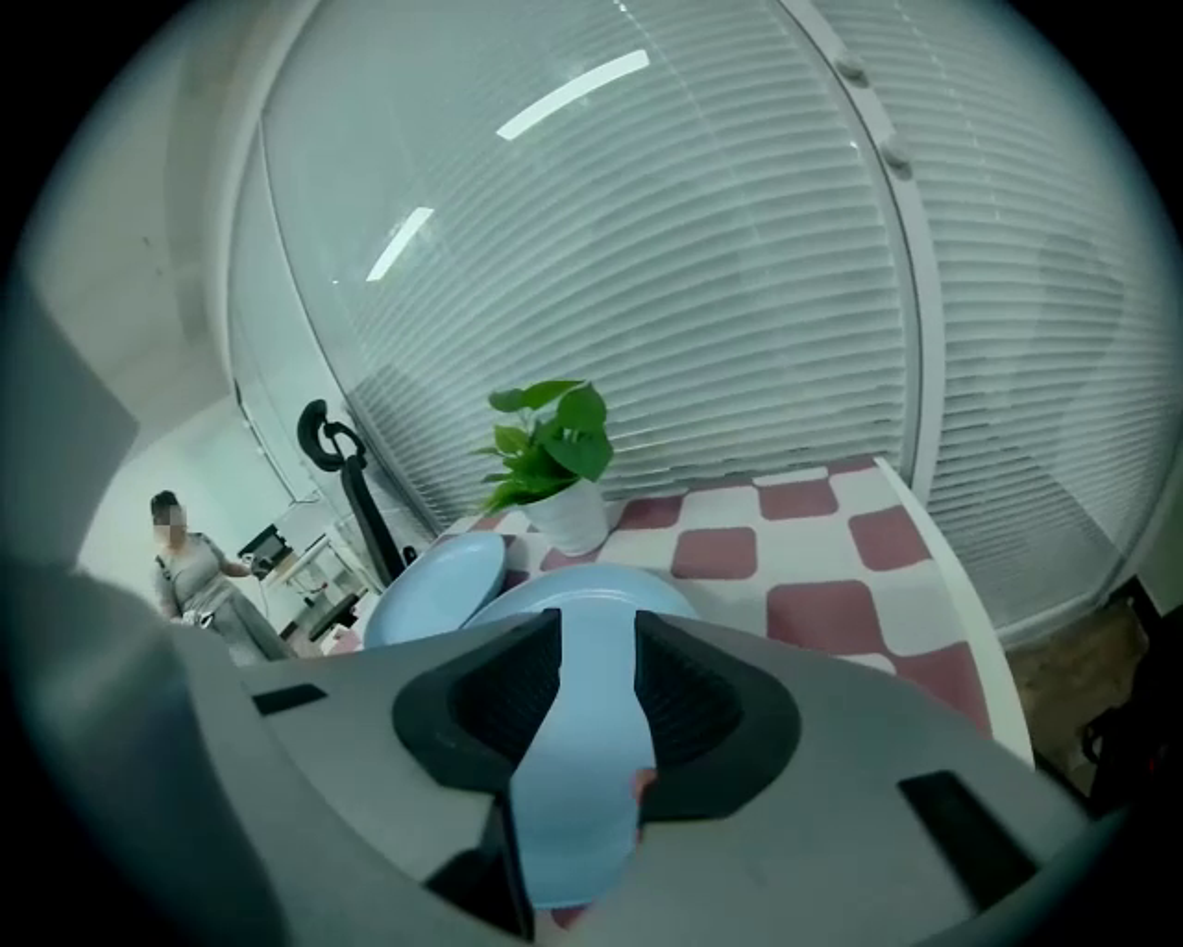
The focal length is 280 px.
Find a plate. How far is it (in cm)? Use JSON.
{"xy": [453, 579], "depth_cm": 39.0}
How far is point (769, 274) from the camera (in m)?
0.23
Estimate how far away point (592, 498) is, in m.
0.32
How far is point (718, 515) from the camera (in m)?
0.30
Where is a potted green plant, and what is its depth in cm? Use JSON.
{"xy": [557, 455], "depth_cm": 23.3}
